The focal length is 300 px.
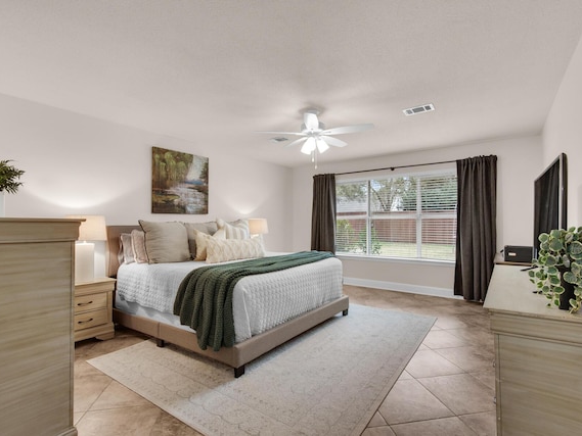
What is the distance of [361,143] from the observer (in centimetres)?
453

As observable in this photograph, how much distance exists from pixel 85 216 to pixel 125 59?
1831 mm

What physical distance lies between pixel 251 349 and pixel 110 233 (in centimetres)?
230

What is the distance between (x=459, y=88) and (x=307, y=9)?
1.69 m

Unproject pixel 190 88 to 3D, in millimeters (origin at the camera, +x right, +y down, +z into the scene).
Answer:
(-897, -1167, 2766)

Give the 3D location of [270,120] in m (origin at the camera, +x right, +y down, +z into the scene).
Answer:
(-0.24, -1.14, 3.57)

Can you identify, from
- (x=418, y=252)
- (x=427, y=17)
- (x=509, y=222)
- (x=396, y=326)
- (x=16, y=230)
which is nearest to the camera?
(x=16, y=230)

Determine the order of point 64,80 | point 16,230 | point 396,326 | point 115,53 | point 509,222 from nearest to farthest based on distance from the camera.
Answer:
point 16,230
point 115,53
point 64,80
point 396,326
point 509,222

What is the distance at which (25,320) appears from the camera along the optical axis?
1422 mm

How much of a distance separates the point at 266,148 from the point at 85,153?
241 cm

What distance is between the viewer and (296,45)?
6.79 ft

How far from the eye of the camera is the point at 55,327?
152 centimetres

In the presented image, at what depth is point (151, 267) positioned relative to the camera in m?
3.13

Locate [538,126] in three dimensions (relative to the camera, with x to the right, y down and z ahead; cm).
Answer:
(306, -114, 368)

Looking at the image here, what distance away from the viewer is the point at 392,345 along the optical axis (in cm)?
291

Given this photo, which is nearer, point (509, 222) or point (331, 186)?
point (509, 222)

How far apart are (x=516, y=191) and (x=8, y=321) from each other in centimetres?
533

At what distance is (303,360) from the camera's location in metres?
2.63

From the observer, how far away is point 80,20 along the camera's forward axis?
6.17 ft

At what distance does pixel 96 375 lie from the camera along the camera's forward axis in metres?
2.45

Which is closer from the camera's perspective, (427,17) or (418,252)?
(427,17)

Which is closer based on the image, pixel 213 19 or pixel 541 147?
pixel 213 19

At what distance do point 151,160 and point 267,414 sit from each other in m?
3.40
